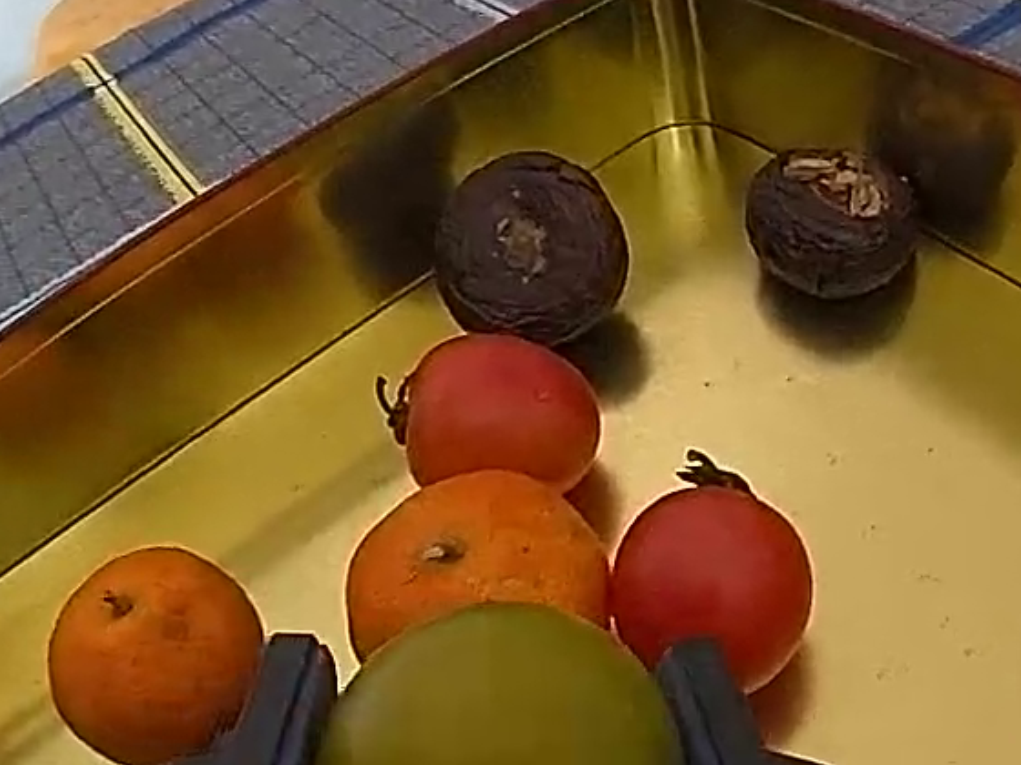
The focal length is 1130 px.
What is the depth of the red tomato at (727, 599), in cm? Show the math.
Physical size: about 3.1 cm
Edges: (631, 519), (793, 655)
Apparent size = sqrt((793 - 631)^2 + (655 - 519)^2) = 212 px
Depth = focal length * physical size / apparent size = 1130 * 3.1 / 212 = 16.5 cm
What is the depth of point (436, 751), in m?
0.10
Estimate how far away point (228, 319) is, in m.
0.22
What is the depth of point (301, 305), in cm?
23.0
